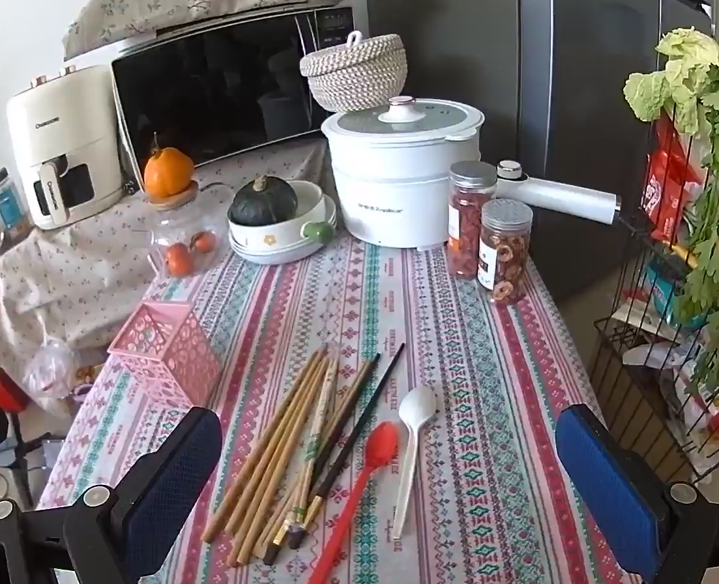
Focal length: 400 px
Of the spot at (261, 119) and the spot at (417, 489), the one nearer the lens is the spot at (417, 489).
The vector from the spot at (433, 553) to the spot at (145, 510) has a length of 263 millimetres.
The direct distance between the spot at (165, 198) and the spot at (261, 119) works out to 246 millimetres.
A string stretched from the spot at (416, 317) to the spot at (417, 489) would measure 217 millimetres.
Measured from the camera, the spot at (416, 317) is 471 millimetres away.
